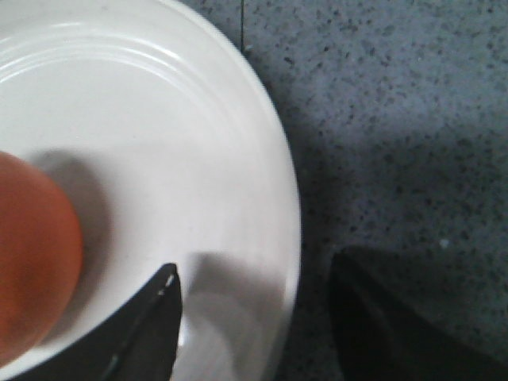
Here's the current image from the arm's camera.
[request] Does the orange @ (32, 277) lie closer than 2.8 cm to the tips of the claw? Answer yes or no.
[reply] No
